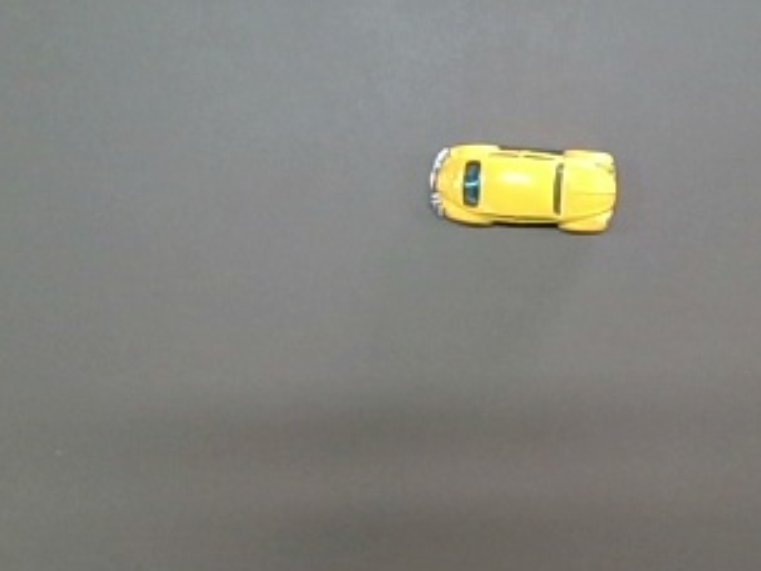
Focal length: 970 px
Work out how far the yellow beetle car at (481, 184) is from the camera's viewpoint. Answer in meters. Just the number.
0.559
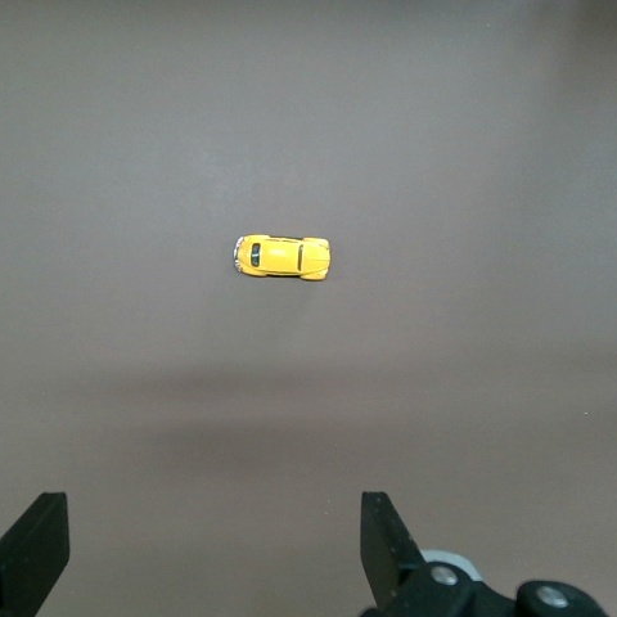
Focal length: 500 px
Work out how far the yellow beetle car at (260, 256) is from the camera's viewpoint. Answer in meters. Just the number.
0.556
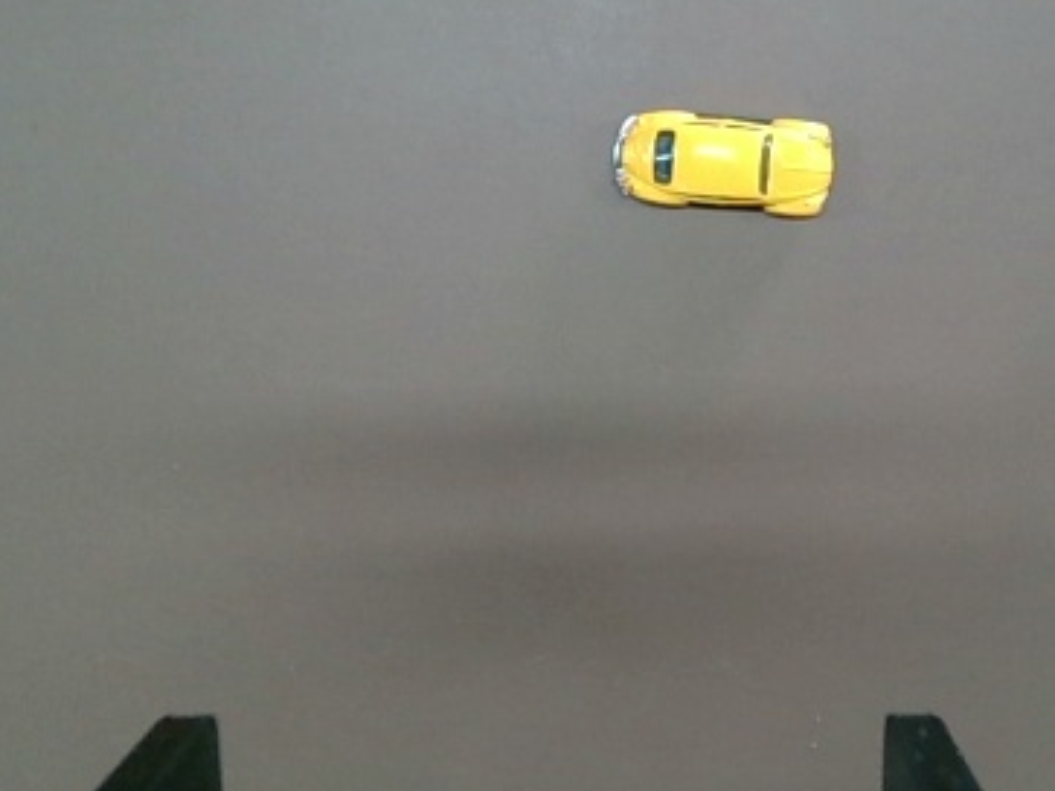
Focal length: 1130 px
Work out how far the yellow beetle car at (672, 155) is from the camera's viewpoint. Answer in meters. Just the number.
0.551
